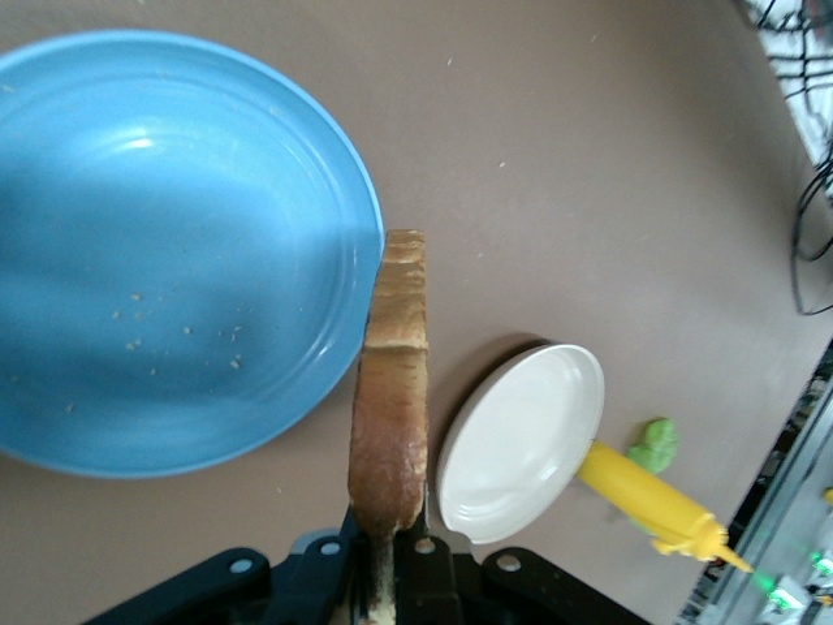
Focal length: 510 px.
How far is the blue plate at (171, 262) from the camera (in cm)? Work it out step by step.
Actual span ≈ 20.1 cm
Opposite edges: (192, 38), (192, 470)
Span in the image = 470 − 38 = 432 px
Distance from the camera = focal length × actual span / span in the image = 510 × 20.1 / 432 = 23.7 cm
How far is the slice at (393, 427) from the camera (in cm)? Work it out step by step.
Actual span ≈ 1.8 cm
Opposite edges: (352, 425), (427, 429)
Span in the image = √((427 − 352)² + (429 − 425)²) = 75 px
Distance from the camera = focal length × actual span / span in the image = 510 × 1.8 / 75 = 12.2 cm
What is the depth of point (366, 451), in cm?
11.6
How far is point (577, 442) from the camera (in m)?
0.518
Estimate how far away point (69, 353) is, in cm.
21.7
